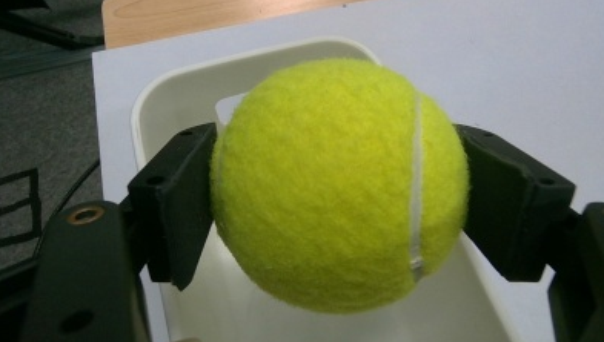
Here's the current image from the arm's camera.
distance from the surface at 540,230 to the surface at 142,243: 9.3 cm
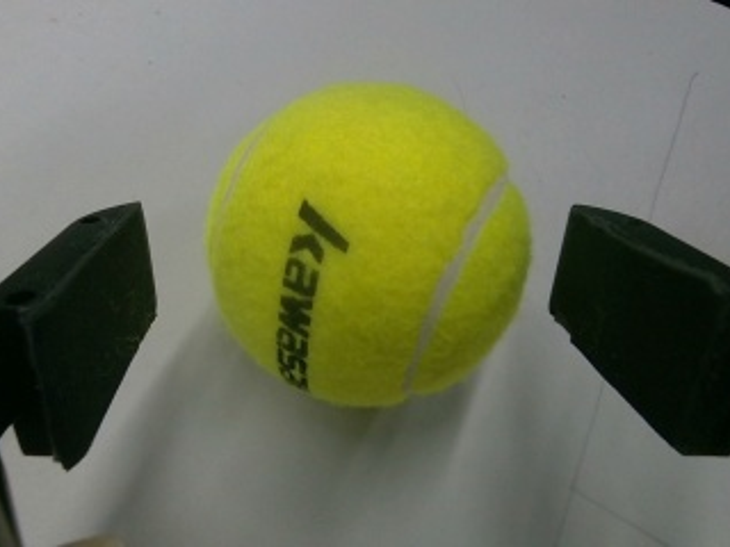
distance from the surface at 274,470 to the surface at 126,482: 3.3 cm
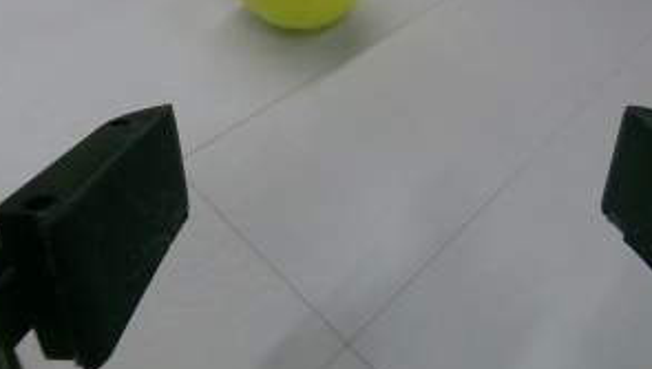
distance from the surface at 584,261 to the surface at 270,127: 12.4 cm
